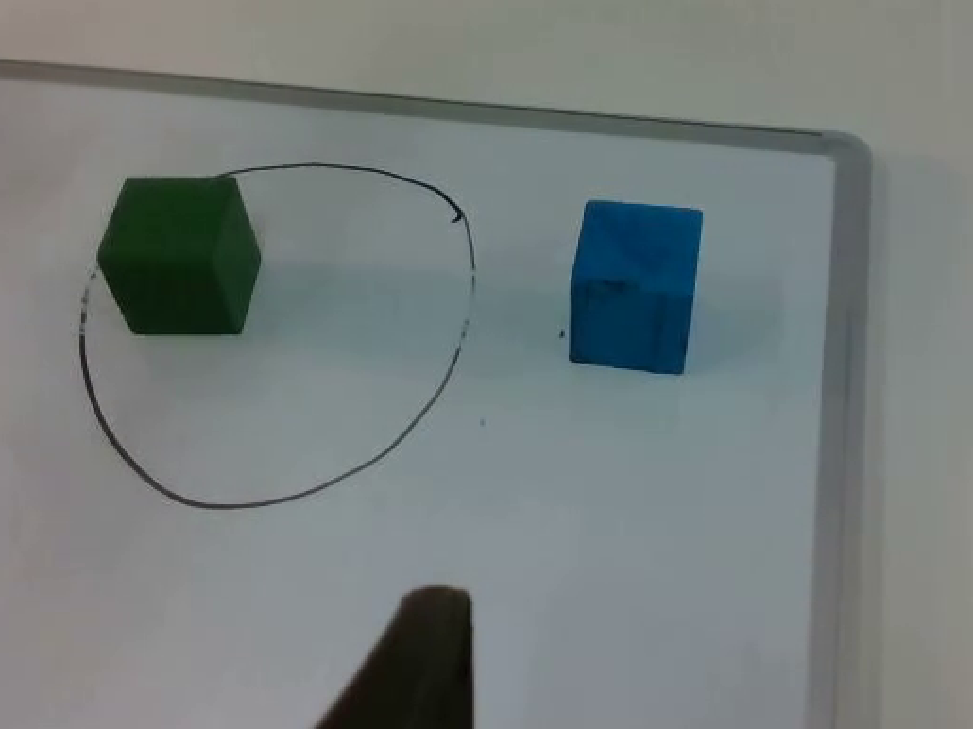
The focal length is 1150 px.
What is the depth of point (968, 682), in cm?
38.7
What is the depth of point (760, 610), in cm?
40.5
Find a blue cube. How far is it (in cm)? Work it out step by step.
Position in the image: (635, 286)
Edge pixels: (625, 368), (641, 204)
Span in the image = sqrt((641 - 625)^2 + (368 - 204)^2) = 165 px
Real span: about 6.7 cm
Distance from the camera = focal length * real span / span in the image = 1150 * 6.7 / 165 = 46.7 cm
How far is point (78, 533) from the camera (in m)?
0.443
